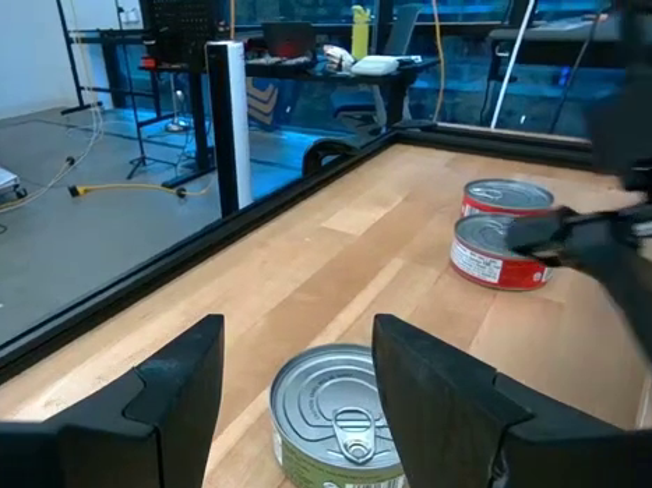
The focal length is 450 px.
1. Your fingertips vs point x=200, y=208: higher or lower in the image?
Lower.
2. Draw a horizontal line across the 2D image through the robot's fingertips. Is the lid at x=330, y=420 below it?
Yes.
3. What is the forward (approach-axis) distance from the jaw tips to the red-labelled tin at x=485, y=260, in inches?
9.9 in.
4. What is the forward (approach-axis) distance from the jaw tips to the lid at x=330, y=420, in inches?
3.5 in.
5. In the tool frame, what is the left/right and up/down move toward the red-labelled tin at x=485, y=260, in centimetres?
17.3 cm to the right, 7.4 cm down.
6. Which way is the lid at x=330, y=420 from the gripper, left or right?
Right.
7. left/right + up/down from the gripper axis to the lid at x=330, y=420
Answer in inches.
1.0 in to the right, 4.0 in down.
